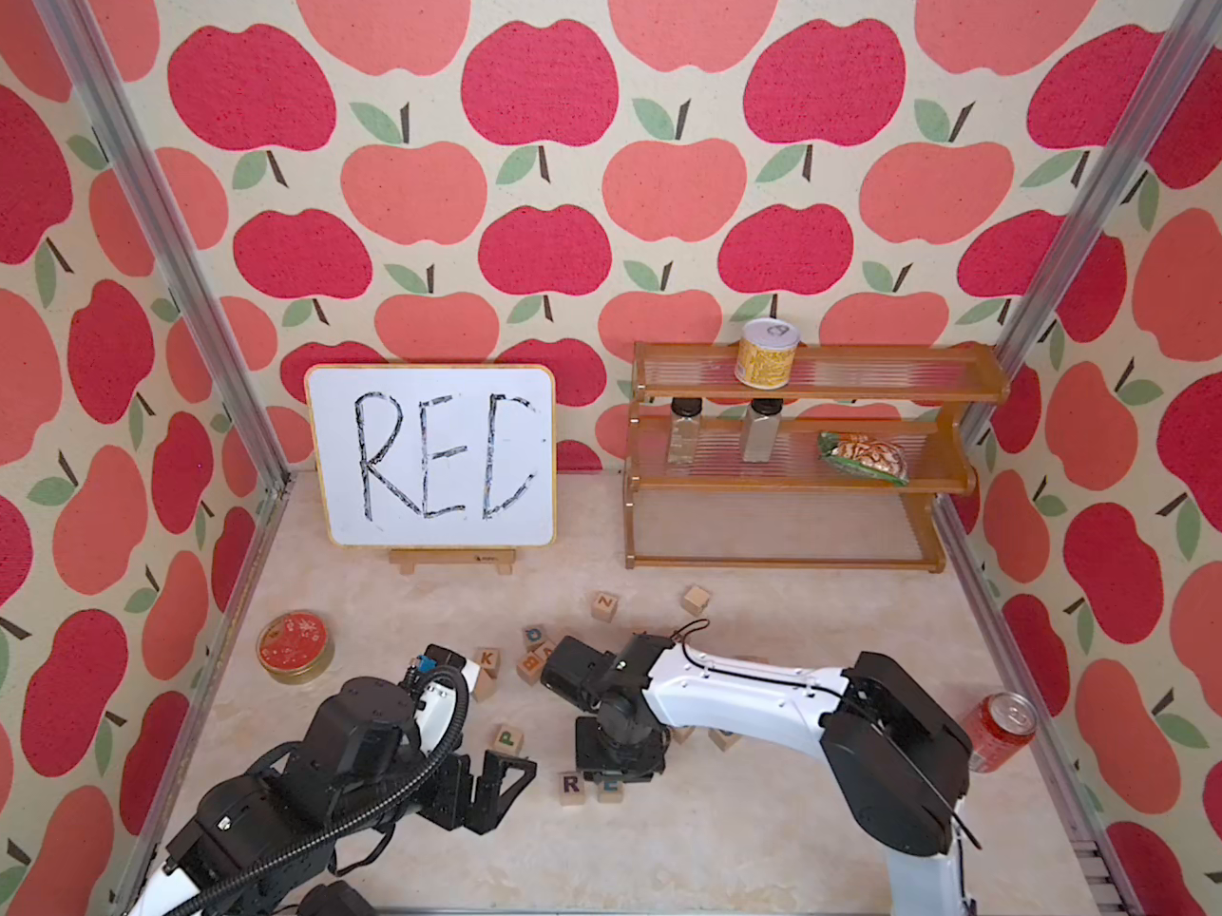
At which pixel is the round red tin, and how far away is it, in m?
(296, 647), 0.964 m
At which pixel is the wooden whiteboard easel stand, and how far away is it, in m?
(408, 560), 1.063 m
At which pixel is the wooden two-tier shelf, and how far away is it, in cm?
(791, 419), 118.6 cm
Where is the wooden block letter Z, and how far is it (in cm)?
(603, 604), 102.3 cm
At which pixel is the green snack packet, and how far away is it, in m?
(873, 458), 0.964 m
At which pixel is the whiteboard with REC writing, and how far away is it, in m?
(411, 456), 1.006 m
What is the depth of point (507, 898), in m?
0.799
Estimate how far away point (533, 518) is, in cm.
103.6
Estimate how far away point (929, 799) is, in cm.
49.6
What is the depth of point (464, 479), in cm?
101.7
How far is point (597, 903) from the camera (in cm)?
79.8
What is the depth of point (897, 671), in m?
0.527
